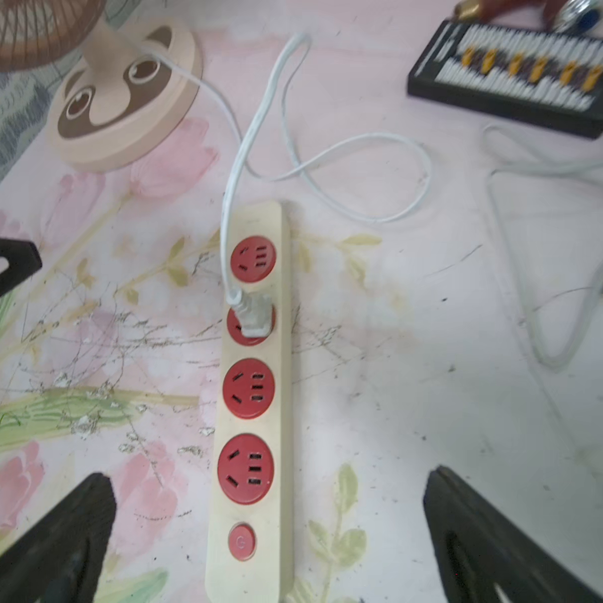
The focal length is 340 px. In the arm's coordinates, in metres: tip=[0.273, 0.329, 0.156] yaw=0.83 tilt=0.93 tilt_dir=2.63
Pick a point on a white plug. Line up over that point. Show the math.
White plug: pixel (253, 318)
Spot straight below the gripper: (329, 473)
Offset right in the picture ≈ -0.037 m
Offset up in the picture ≈ 0.084 m
Picture right, in the arm's axes = (cos(yaw), sin(yaw)) = (cos(0.83), sin(0.83)) = (0.675, 0.738)
Picture up, in the arm's axes = (-sin(yaw), cos(yaw)) = (-0.738, 0.675)
Move = offset right · picture right + offset up · picture up = -0.037 · (0.675, 0.738) + 0.084 · (-0.738, 0.675) = (-0.087, 0.029) m
Target = tip + move = (0.273, 0.329) + (-0.087, 0.029) = (0.186, 0.358) m
Distance to move = √((-0.087)² + 0.029²) = 0.092 m
Already lined up (within 0.02 m)? 0.092 ≥ 0.02, so no
